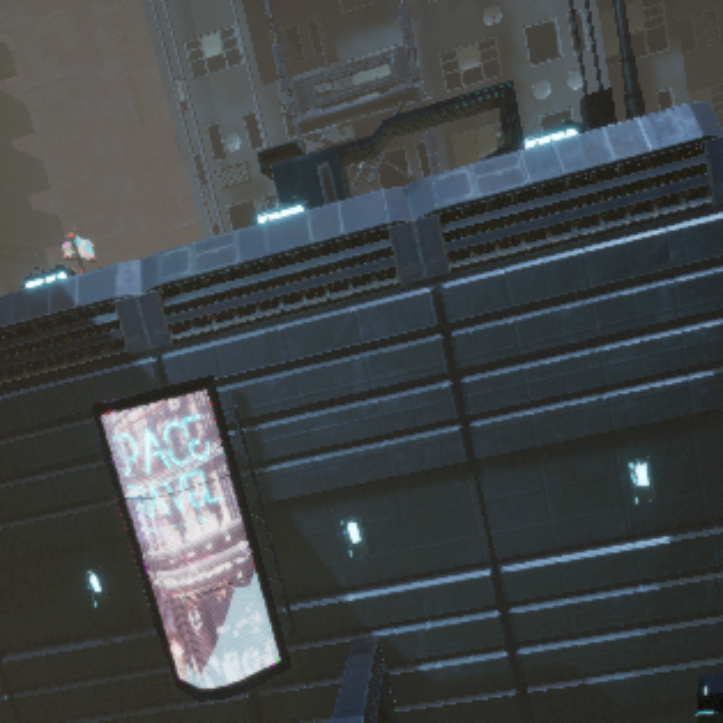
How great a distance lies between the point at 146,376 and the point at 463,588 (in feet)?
26.7

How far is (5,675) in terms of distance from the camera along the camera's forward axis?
1642cm

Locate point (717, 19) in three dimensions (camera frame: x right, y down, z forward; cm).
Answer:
(1388, -1299, 3225)

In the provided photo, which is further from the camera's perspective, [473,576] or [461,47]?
[461,47]

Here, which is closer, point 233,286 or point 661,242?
point 661,242

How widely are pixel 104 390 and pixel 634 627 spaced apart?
12421 mm

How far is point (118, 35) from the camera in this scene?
2432 inches

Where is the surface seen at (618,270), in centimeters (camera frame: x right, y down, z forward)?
(484, -158, 1470)

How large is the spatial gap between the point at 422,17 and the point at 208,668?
2361 centimetres

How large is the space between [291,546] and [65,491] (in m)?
5.22

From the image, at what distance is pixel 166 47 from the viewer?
32.7 m

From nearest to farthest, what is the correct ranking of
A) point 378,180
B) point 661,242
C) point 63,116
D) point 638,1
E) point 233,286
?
point 661,242 < point 233,286 < point 378,180 < point 638,1 < point 63,116

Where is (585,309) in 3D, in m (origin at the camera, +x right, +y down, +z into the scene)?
(4.30, -0.86, 14.79)

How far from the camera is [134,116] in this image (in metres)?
61.3

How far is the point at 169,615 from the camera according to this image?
16.1 meters

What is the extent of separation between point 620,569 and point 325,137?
20145mm

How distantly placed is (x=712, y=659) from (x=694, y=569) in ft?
6.80

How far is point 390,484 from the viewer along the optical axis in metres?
15.5

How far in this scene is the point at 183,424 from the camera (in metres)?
15.6

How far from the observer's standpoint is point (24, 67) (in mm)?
63725

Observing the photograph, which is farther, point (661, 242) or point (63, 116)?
point (63, 116)

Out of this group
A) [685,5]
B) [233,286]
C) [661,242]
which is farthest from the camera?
[685,5]

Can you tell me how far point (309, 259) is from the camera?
1578 cm
